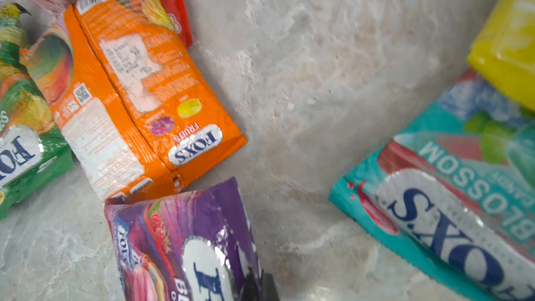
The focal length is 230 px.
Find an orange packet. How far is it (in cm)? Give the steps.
Position in the image: (190, 132)
Edges: (121, 98), (189, 55)
Apparent span = √((189 − 121)² + (98 − 55)²) = 80 px
Actual span ≈ 5.6 cm
Depth = focal length × actual span ÷ apparent span = 230 × 5.6 ÷ 80 = 16.1 cm
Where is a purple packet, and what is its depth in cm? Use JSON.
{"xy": [185, 253], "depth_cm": 10.2}
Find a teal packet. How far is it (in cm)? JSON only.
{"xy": [478, 194], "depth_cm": 11.8}
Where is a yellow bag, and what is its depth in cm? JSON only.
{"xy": [532, 35], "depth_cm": 10.5}
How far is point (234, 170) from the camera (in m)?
0.184
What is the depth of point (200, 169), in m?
0.180
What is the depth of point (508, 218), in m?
0.113
